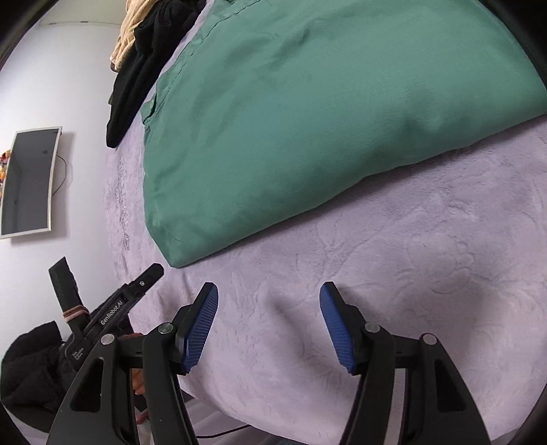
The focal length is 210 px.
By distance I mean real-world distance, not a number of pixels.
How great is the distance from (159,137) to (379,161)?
27.0cm

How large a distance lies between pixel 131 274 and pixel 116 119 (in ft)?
1.293

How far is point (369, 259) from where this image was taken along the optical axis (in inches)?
4.29

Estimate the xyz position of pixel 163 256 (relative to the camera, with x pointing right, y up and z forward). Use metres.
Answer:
(-0.135, -0.029, 0.249)

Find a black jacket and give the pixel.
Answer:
(30, 373)

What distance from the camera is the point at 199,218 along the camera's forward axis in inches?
6.99

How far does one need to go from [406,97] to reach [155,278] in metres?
0.253

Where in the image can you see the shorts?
(307, 113)

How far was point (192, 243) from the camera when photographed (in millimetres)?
196

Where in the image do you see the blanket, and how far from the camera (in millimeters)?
[410,257], 94 millimeters

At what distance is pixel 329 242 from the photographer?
124mm

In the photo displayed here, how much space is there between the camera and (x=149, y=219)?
249mm

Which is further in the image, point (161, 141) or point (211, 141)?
point (161, 141)

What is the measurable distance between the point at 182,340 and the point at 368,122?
120mm

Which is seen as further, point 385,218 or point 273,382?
point 273,382

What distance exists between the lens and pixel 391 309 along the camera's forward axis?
10.1 cm

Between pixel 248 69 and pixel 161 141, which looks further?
pixel 161 141

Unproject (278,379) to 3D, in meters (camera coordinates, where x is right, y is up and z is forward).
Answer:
(0.009, -0.132, 0.158)

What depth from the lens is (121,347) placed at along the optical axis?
62 millimetres

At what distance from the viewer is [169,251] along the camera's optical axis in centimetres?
23.4
